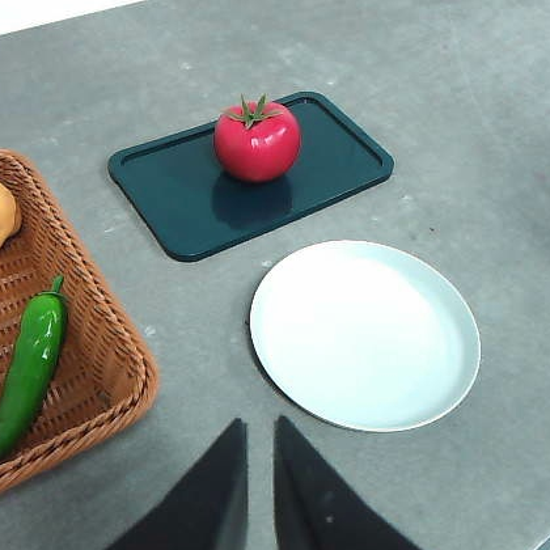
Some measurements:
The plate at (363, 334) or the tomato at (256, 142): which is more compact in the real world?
The tomato.
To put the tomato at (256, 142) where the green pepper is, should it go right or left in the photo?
Left.
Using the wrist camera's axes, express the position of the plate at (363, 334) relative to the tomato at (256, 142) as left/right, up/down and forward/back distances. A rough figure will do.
Right 4 inches, down 7 inches and back 2 inches.
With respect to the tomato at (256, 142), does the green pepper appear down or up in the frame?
Down.
